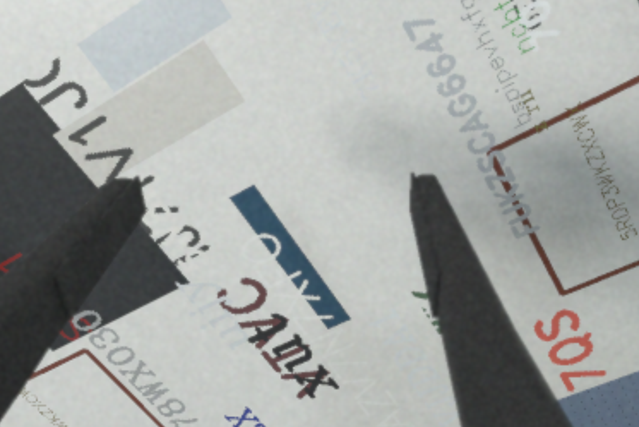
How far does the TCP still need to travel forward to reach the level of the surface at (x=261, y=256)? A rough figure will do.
About 8cm along the axis.
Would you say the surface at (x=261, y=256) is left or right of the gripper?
Going by the photo, left.
